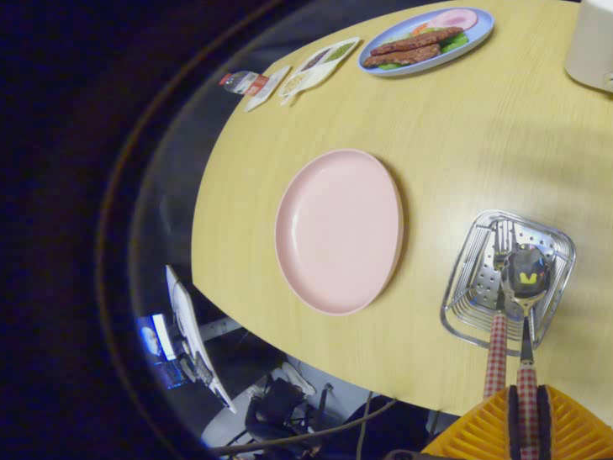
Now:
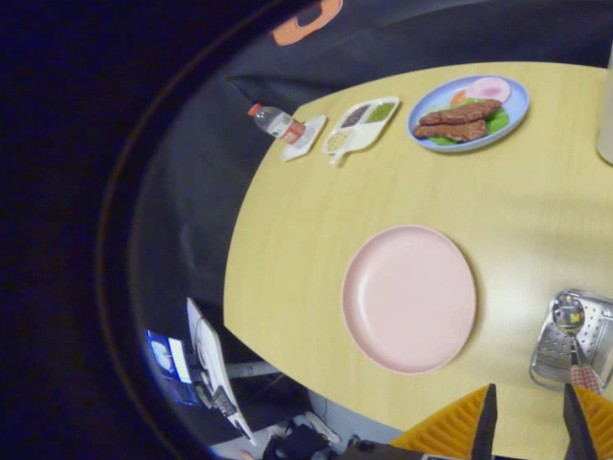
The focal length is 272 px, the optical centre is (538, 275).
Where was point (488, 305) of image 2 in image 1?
[418, 234]
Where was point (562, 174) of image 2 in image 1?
[519, 91]
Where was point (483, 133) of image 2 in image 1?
[434, 54]
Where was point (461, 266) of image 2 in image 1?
[389, 189]
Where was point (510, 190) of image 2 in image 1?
[457, 108]
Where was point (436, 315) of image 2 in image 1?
[365, 249]
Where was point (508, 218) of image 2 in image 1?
[449, 137]
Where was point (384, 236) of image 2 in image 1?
[320, 168]
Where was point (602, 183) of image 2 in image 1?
[566, 102]
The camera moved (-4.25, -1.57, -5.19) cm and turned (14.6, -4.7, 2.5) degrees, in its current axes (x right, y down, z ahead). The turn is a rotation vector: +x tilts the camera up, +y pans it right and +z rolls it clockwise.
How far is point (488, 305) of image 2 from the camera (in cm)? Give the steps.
In image 1: (418, 234)
Lens distortion: too large to triangulate
Depth by eye ≈ 32.6 cm
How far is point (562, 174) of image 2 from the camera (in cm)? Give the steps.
In image 1: (519, 91)
Lens distortion: too large to triangulate
Depth by eye ≈ 35.5 cm
